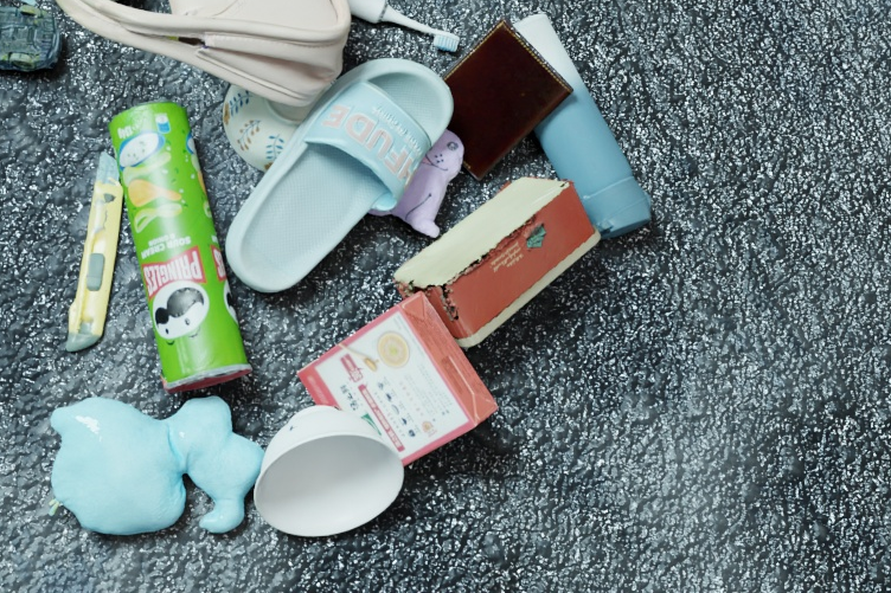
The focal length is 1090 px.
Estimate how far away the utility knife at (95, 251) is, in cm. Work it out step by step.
Opposite edges: (114, 157), (81, 350)
True size across the view ≈ 16.5 cm
Size in the image = sqrt((114 - 81)^2 + (350 - 157)^2) = 196 px
Depth = focal length * true size / size in the image = 1090 * 16.5 / 196 = 91.8 cm
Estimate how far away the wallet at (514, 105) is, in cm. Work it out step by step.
Opposite edges: (463, 165), (557, 73)
True size across the view ≈ 12.1 cm
Size in the image = sqrt((557 - 463)^2 + (165 - 73)^2) = 132 px
Depth = focal length * true size / size in the image = 1090 * 12.1 / 132 = 99.9 cm
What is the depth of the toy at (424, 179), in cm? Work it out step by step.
Opposite edges: (447, 129), (409, 225)
True size across the view ≈ 9.3 cm
Size in the image = sqrt((447 - 409)^2 + (225 - 129)^2) = 103 px
Depth = focal length * true size / size in the image = 1090 * 9.3 / 103 = 98.4 cm
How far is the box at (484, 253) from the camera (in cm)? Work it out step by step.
Opposite edges: (434, 307), (575, 189)
True size across the view ≈ 16.0 cm
Size in the image = sqrt((575 - 434)^2 + (307 - 189)^2) = 184 px
Depth = focal length * true size / size in the image = 1090 * 16.0 / 184 = 94.8 cm
